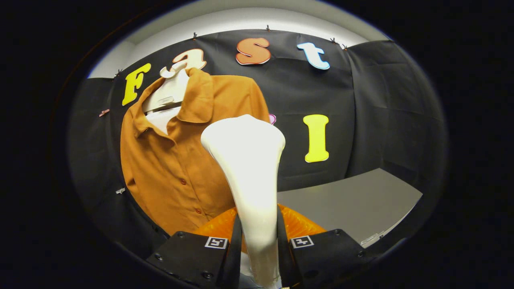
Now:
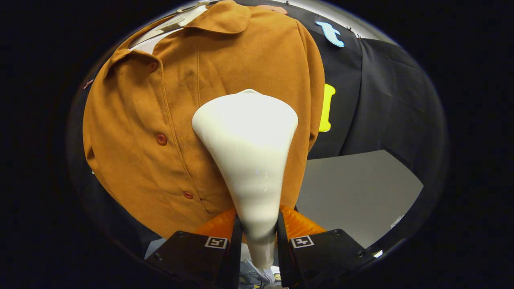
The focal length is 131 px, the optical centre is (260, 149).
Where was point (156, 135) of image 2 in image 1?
[180, 179]
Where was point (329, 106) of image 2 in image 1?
[324, 136]
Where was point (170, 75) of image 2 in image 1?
[181, 149]
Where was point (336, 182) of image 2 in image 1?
[309, 207]
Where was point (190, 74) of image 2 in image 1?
[192, 150]
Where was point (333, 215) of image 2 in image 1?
hidden
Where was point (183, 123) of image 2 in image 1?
[193, 174]
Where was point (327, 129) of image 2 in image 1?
[326, 158]
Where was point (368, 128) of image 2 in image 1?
[368, 147]
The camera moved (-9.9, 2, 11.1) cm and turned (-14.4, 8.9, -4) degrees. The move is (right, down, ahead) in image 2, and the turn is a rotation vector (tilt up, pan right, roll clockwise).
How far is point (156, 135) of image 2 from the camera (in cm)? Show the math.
Match in image 1: (180, 179)
Lens distortion: too large to triangulate
Depth ~ 10.9 cm
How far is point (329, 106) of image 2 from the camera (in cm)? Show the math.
Match in image 1: (324, 136)
Lens distortion: too large to triangulate
Depth ~ 64.4 cm
